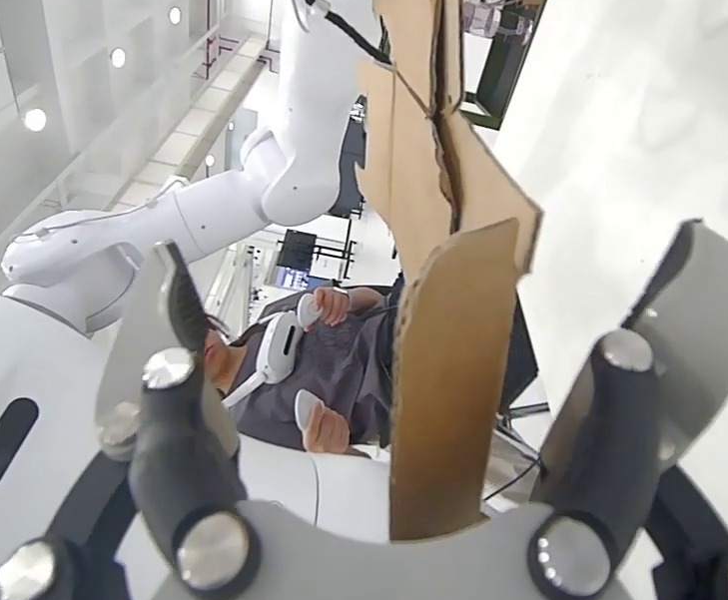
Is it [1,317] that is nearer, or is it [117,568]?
[117,568]

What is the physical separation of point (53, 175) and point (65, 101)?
80.0 centimetres

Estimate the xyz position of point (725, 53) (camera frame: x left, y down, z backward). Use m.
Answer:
(-0.229, -0.154, -0.254)

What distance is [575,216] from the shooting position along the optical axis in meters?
0.431

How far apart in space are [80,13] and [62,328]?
19.587 feet

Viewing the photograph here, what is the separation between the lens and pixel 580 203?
42.6 cm

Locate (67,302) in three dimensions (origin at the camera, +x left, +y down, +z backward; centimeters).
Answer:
(31.6, 0.2, -53.5)

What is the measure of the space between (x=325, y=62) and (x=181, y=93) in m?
7.211

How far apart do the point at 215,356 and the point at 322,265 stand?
4931 mm

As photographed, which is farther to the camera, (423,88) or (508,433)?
(508,433)

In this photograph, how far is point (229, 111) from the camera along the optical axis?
6615mm

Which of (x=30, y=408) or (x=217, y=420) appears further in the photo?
(x=30, y=408)

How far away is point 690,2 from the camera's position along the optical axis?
284mm

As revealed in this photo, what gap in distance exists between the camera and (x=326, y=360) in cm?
104.2

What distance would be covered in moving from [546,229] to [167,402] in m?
0.474

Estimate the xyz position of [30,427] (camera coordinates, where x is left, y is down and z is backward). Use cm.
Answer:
(25.5, 9.7, -39.4)

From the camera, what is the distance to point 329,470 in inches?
19.84

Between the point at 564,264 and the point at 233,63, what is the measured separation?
753.6 cm

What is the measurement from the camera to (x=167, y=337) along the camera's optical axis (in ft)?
0.326

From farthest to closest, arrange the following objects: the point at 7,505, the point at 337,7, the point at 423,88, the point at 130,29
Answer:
the point at 130,29 → the point at 7,505 → the point at 337,7 → the point at 423,88

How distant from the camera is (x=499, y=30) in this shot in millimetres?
1133

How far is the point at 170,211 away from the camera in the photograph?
0.547m

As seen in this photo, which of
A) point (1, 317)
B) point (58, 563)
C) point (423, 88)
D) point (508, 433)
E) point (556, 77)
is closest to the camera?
point (58, 563)
